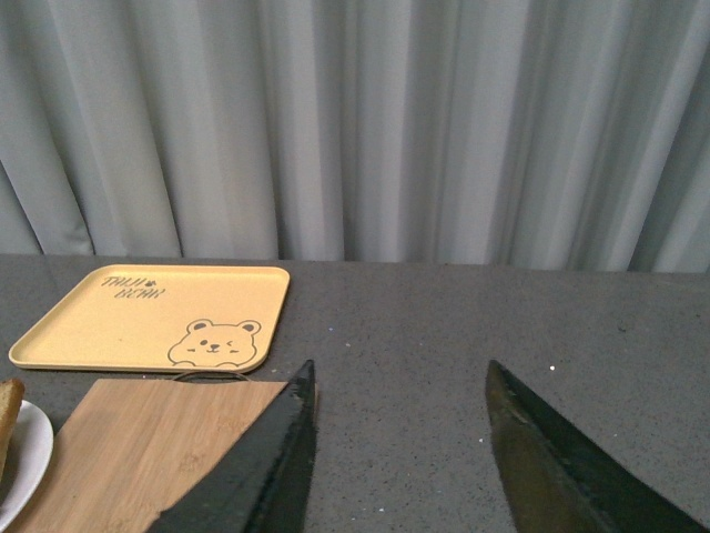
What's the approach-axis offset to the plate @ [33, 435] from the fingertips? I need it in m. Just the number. 0.192
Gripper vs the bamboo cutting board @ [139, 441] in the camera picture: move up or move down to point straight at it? down
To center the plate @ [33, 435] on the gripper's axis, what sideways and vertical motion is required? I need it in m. left by 0.301, then down by 0.258
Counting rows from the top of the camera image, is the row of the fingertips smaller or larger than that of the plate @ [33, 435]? smaller
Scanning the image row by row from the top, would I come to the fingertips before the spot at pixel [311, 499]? yes
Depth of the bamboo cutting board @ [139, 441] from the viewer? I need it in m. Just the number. 0.406
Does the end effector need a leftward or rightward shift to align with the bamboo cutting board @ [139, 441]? left
